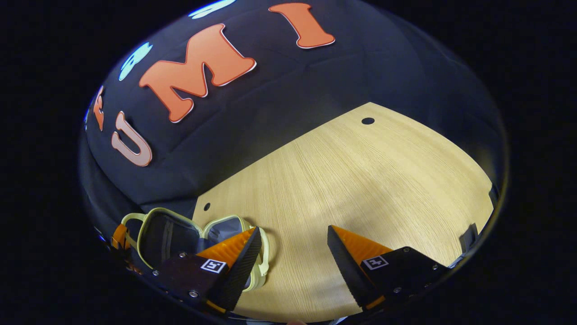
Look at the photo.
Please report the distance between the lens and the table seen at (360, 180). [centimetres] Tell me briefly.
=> The range from the camera to the table seen at (360, 180) is 33.0 cm.
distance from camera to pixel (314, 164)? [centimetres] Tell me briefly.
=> Along the camera's viewing axis, pixel (314, 164) is 45.0 cm out.
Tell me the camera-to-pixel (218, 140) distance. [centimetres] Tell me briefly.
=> Relative to the camera, pixel (218, 140) sits at a depth of 46.8 cm.
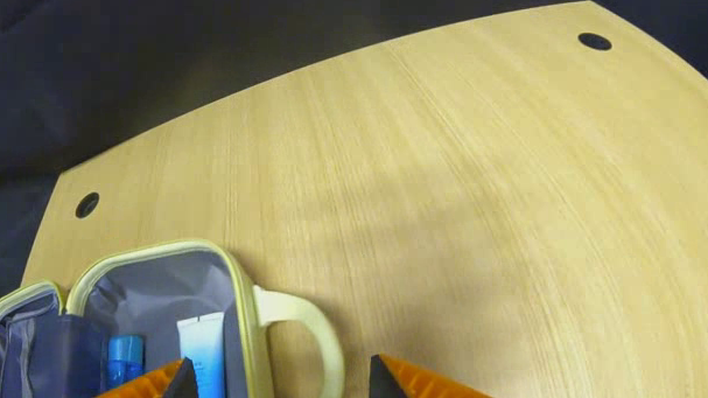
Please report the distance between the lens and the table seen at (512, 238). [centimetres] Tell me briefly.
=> The range from the camera to the table seen at (512, 238) is 29.2 cm.
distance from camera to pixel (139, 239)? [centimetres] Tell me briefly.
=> Along the camera's viewing axis, pixel (139, 239) is 39.2 cm out.
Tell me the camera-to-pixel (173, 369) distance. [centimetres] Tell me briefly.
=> Relative to the camera, pixel (173, 369) sits at a depth of 12.2 cm.
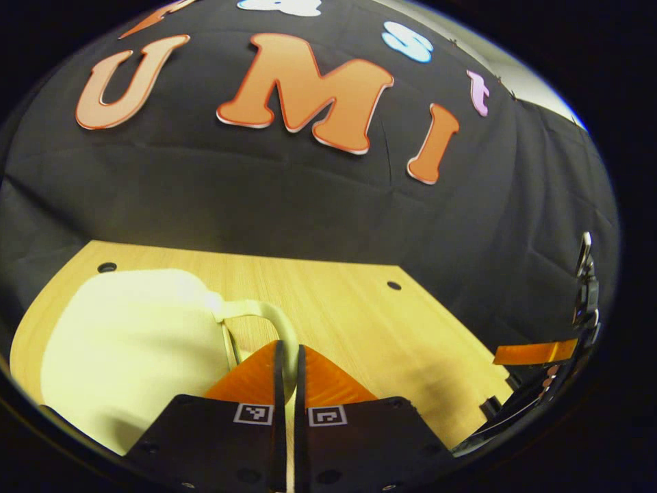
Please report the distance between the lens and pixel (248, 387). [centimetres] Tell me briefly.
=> The range from the camera to pixel (248, 387) is 7.8 cm.
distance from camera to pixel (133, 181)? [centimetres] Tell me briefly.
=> Along the camera's viewing axis, pixel (133, 181) is 36.3 cm out.
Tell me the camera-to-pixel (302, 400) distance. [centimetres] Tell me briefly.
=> Relative to the camera, pixel (302, 400) sits at a depth of 7.3 cm.
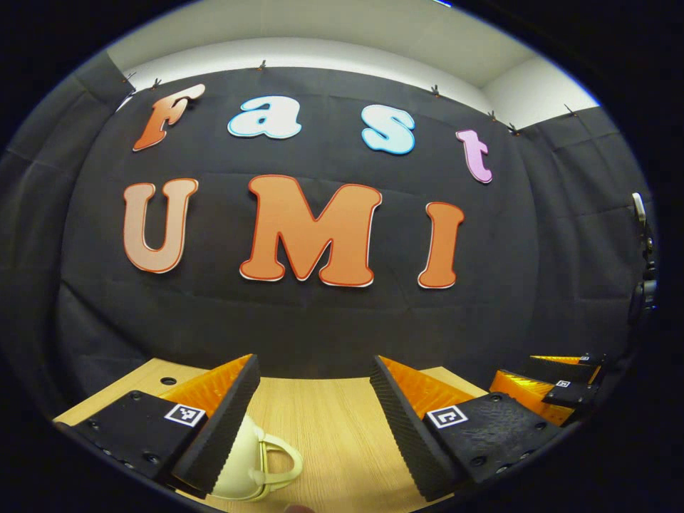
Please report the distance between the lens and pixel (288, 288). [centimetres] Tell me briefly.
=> The range from the camera to pixel (288, 288) is 62.7 cm.
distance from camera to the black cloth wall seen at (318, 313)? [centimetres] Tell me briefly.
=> Along the camera's viewing axis, the black cloth wall seen at (318, 313) is 64.8 cm out.
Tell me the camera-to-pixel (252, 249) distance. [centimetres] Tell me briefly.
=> Relative to the camera, pixel (252, 249) sits at a depth of 58.9 cm.
